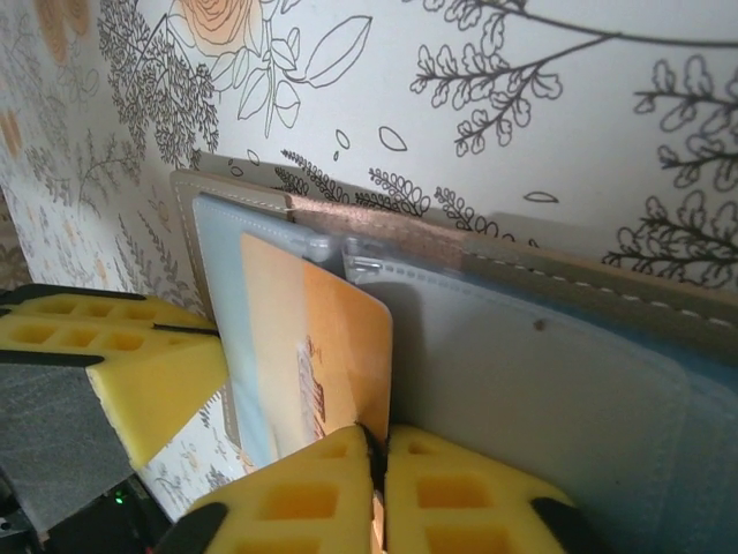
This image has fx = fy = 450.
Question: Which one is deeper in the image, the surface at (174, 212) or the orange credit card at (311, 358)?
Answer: surface at (174, 212)

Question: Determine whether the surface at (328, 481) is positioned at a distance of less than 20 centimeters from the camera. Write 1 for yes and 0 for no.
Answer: 1

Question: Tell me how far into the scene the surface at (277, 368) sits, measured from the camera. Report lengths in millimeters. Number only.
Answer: 118

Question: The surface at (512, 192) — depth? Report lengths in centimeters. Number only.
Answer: 6.7

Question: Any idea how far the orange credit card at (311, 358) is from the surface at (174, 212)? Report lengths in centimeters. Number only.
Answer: 9.1

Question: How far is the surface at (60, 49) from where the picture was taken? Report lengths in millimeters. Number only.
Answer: 199

